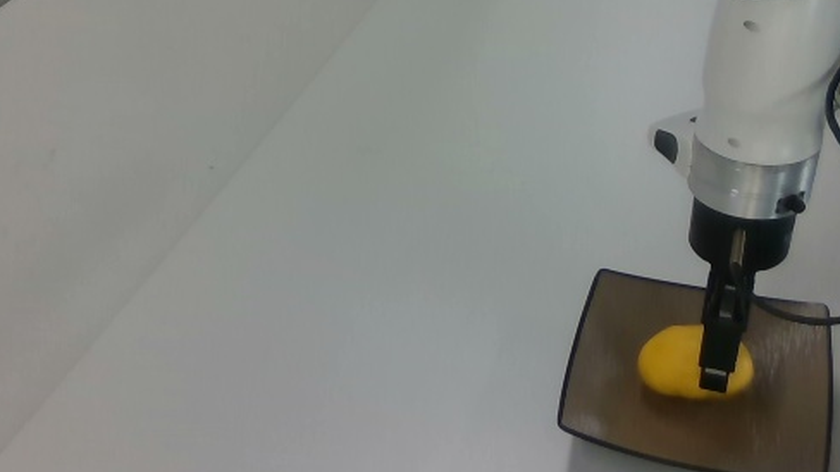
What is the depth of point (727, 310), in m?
0.785
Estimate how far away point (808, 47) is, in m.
0.672
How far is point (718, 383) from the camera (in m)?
0.841
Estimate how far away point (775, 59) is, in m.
0.677
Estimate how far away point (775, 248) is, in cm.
77.5
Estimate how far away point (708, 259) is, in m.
0.795
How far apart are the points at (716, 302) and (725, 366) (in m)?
0.050
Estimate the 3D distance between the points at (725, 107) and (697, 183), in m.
0.073
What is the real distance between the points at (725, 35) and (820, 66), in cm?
6.3
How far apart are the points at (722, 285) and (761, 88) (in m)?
0.175
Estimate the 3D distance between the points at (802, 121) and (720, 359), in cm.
20.7
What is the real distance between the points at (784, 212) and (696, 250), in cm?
8.0
